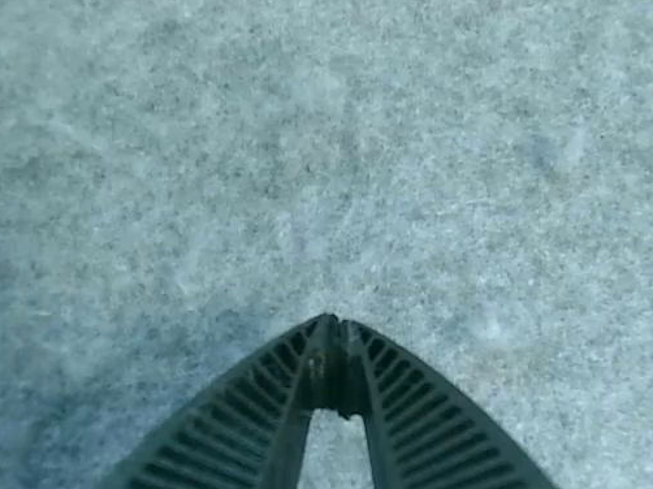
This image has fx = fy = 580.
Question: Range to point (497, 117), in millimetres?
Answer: 174

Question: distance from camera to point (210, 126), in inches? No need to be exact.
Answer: 7

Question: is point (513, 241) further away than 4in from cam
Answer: Yes.

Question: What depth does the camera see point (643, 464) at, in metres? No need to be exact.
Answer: 0.15

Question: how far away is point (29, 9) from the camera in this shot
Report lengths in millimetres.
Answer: 185

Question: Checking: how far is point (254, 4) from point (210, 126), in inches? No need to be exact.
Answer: 2

